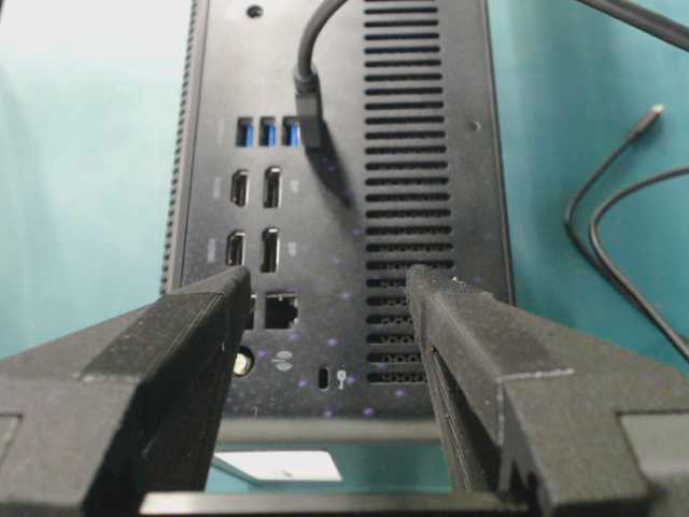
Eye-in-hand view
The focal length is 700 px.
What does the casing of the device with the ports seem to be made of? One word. Metal
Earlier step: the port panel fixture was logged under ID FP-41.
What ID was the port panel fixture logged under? FP-41
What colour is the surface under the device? Teal green
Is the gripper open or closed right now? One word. Open
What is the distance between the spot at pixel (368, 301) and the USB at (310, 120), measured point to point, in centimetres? 6.4 cm
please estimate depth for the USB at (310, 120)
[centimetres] 23.5 cm
